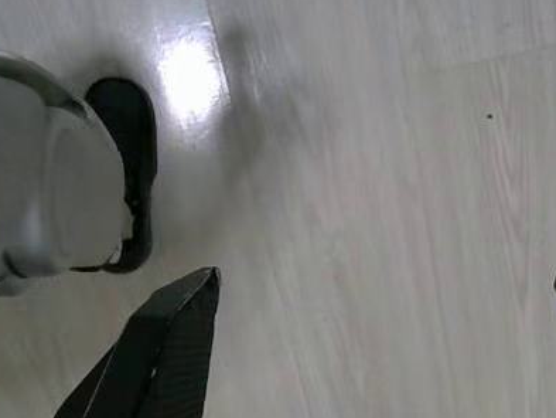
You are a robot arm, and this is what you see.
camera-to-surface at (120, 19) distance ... 56.9 cm
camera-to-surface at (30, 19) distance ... 56.0 cm
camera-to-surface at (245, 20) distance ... 58.0 cm
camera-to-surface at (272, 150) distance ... 61.4 cm
